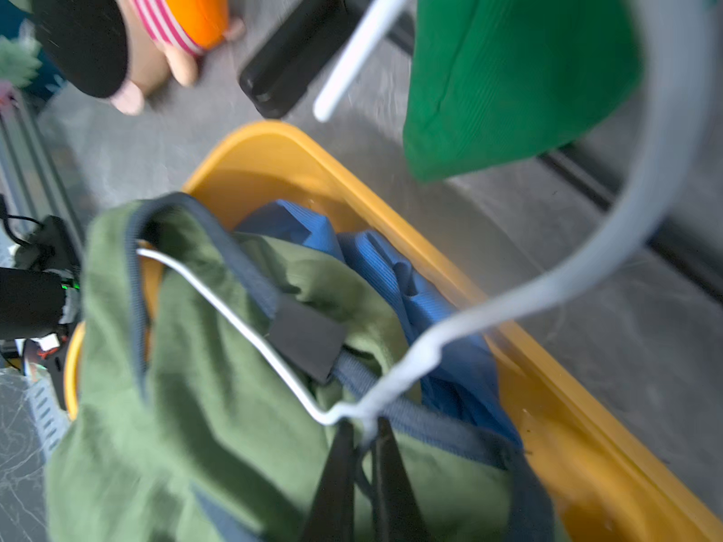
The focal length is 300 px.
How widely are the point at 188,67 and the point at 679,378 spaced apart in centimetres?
47.1

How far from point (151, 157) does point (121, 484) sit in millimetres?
307

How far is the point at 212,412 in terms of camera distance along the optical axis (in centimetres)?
13.6

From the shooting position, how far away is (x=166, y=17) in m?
0.277

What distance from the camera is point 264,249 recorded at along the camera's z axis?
17.5 centimetres

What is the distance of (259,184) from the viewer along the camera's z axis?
243 millimetres

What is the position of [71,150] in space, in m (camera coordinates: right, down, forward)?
(-0.369, -0.143, 0.374)

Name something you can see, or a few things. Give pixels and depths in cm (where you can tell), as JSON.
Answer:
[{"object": "yellow basket", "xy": [281, 154], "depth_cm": 21.7}, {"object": "plush toy", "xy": [171, 41], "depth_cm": 29.4}, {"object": "white wire hanger", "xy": [234, 323]}]

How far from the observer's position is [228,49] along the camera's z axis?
32.2 cm

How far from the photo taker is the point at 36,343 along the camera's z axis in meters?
0.319

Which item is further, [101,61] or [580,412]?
[101,61]

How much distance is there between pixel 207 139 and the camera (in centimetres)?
31.2

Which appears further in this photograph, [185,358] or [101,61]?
[101,61]

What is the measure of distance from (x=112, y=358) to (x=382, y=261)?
0.521ft

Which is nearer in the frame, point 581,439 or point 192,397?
point 192,397

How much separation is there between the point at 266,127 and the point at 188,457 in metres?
0.179

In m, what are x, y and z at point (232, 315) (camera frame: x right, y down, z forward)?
(-0.063, 0.020, 0.148)

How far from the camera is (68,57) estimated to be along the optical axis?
0.914 feet
